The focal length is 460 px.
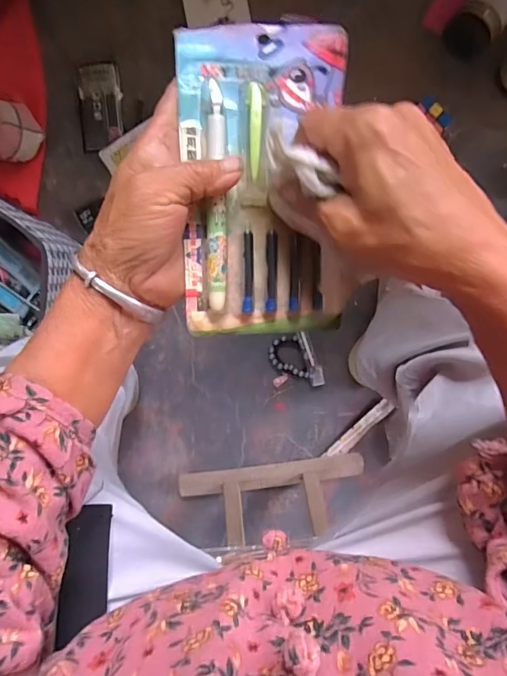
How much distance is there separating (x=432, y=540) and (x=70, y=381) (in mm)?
259

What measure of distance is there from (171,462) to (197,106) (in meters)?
0.586

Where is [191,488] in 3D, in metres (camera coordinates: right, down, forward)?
(-0.096, 0.234, 0.709)

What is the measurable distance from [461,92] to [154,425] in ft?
2.220

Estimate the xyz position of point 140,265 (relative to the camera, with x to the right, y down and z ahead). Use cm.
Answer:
(-5.8, -3.7, 23.7)

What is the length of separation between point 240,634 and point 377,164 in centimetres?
21.8

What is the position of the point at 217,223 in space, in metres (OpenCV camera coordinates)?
(-0.020, -0.063, 0.252)

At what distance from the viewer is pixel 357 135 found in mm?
200

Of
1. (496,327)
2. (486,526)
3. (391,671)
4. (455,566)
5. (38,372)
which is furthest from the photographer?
(455,566)

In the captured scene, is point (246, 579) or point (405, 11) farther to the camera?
point (405, 11)

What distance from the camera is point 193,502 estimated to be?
0.730 m

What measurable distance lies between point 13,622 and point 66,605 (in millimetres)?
97

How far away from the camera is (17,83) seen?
27.26 inches

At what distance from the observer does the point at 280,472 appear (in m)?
0.712

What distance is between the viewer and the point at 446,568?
307mm

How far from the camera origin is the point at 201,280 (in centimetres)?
26.2

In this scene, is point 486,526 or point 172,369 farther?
point 172,369

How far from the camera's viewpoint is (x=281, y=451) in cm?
73.6

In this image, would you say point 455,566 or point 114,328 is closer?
point 114,328

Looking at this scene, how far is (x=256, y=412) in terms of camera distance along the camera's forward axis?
0.727 metres

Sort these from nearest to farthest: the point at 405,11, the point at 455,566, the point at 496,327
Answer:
the point at 496,327 → the point at 455,566 → the point at 405,11

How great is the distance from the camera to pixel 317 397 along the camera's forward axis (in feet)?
2.369

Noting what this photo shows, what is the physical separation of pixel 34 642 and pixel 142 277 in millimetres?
177
